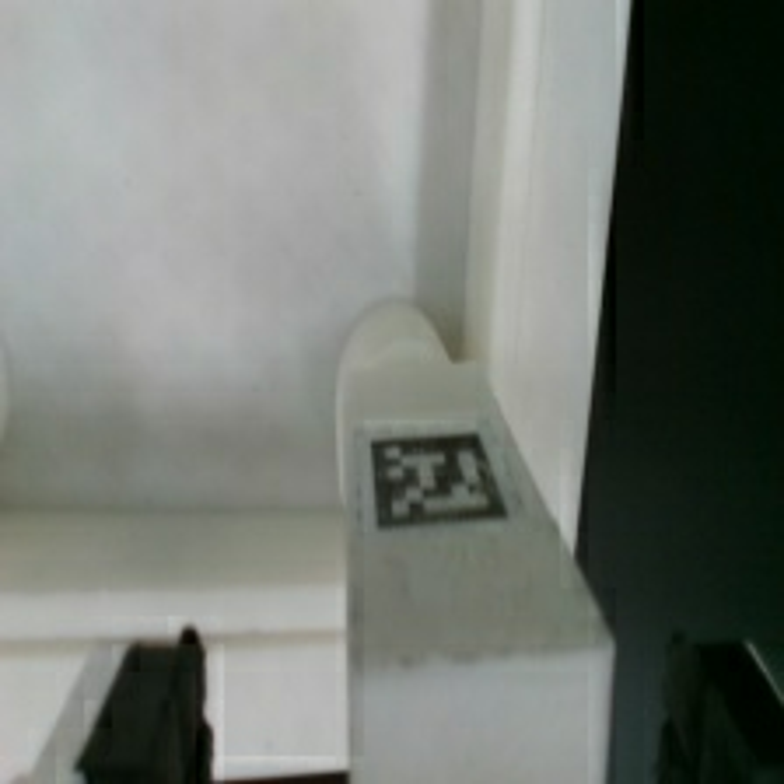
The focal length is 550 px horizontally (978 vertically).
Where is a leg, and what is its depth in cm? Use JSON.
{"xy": [449, 526], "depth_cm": 8.0}
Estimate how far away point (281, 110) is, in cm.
14.0
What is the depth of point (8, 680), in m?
0.124
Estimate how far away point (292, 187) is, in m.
0.143
